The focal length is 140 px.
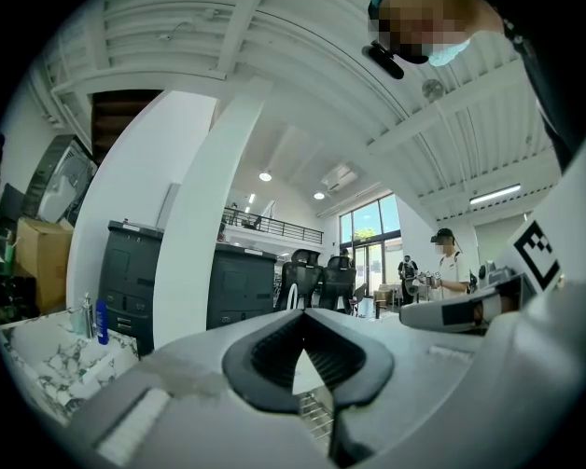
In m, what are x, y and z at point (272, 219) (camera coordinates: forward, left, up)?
(6.619, 0.998, 0.710)

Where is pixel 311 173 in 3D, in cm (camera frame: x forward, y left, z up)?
(594.0, -79.6, 270.5)

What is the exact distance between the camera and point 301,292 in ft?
4.731

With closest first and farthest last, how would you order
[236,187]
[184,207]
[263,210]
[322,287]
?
1. [184,207]
2. [322,287]
3. [236,187]
4. [263,210]

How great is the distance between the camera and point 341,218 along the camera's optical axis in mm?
7086

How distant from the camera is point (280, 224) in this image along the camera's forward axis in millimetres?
6797

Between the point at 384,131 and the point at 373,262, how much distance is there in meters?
4.964

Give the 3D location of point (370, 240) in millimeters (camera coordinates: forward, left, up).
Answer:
(5359, -3226, -227)

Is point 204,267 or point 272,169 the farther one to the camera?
point 272,169

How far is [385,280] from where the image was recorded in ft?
14.812

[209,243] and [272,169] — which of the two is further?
[272,169]

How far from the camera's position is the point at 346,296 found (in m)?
1.636

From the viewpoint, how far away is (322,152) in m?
4.779

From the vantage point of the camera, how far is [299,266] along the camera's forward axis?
4.484ft

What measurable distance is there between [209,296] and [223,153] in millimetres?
809

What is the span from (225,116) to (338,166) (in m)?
5.195

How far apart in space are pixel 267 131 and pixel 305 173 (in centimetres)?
240.7

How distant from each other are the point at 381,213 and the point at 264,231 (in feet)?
16.784

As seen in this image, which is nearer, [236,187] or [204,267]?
[204,267]

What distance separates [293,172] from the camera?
6.102 m

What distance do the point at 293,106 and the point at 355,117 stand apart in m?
0.717

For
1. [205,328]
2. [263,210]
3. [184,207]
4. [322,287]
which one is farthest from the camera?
[263,210]

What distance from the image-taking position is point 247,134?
31.78 inches
